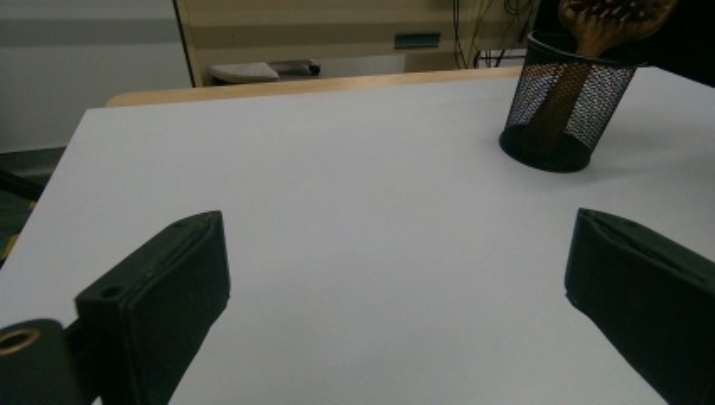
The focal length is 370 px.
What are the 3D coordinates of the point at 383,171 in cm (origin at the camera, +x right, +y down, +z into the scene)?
(2.1, -2.6, 30.8)

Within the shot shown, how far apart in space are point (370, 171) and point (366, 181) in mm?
15

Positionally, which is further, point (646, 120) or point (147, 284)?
point (646, 120)

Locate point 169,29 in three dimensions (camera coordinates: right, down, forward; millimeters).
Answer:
(-620, -569, 1194)

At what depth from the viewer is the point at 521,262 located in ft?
0.77

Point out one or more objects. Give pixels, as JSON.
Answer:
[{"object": "mesh cup", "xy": [565, 105]}]

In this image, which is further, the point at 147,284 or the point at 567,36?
the point at 567,36

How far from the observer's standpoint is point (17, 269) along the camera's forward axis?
0.21 meters

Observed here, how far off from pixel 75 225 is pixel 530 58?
35.8 centimetres

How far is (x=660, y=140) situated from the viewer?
38.2 cm

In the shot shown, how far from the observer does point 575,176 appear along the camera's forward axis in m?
0.32

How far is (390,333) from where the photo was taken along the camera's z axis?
0.19 meters

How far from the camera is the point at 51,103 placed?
1.20m

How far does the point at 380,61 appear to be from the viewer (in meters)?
1.84

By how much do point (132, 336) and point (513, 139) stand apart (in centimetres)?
33.7

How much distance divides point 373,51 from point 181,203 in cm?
141.6

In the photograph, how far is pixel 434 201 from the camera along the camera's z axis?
10.96 inches
